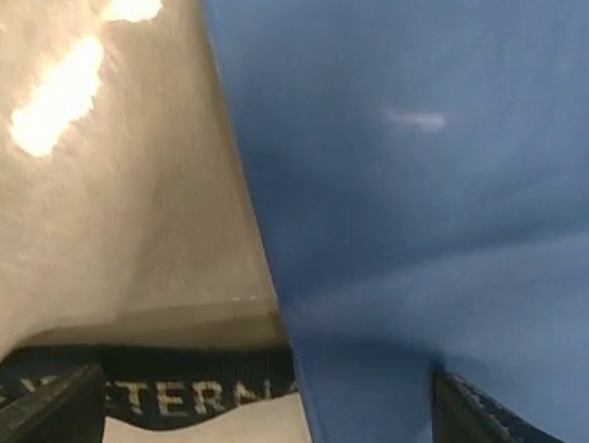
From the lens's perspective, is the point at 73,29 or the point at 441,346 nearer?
the point at 73,29

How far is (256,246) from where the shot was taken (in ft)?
0.497

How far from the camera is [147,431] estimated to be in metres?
0.170

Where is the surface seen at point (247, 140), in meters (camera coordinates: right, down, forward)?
(-0.009, -0.016, 0.142)

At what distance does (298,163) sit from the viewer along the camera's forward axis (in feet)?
0.468

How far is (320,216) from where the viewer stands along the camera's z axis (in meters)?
0.146

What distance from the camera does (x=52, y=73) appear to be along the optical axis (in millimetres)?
138

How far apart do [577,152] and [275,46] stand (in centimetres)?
6.5

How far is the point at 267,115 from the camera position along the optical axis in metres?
0.139

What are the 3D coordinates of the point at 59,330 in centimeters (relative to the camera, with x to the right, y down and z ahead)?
(-5.5, 2.6, 16.0)

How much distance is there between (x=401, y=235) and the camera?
147mm

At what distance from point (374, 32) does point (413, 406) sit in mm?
87

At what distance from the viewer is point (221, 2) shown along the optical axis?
0.432 feet

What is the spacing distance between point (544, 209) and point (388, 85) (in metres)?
0.043

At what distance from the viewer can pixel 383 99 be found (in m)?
0.138

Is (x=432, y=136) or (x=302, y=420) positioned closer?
(x=432, y=136)

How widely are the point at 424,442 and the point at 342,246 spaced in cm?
5.7

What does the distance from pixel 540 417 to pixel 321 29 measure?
0.105 m

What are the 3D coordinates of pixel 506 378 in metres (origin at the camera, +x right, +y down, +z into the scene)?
(0.050, 0.037, 0.160)

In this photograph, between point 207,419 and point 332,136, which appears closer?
point 332,136

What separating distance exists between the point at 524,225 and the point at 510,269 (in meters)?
0.010
